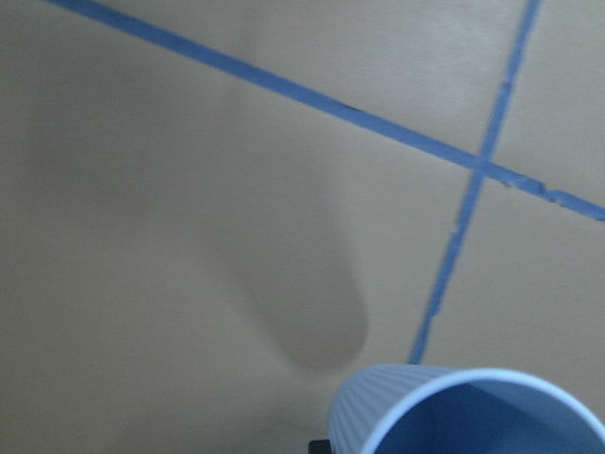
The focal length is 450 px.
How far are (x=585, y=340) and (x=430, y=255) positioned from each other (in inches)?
4.66

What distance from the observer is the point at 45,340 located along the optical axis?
241mm

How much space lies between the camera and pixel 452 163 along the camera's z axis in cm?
28.0

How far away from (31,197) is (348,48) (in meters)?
0.203

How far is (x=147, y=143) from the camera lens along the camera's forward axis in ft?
0.838

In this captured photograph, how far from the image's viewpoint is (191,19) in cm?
26.3

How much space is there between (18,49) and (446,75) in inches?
9.93

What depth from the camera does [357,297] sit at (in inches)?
10.50

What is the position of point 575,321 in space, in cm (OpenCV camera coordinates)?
(17.6, 6.1, 28.6)

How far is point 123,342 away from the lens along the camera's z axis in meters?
0.247

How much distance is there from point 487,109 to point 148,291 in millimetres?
236

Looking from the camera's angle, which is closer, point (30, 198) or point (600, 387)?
point (30, 198)

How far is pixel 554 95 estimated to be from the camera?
29.3cm

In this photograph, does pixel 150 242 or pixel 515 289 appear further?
pixel 515 289

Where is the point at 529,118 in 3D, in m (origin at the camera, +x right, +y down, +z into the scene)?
(0.148, -0.070, 0.289)

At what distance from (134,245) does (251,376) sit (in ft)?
0.327

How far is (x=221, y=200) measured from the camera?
0.850 feet

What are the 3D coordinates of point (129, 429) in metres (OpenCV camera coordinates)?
(-0.095, 0.111, 0.244)

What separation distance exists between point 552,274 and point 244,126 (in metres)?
0.215

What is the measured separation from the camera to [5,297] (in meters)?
0.240
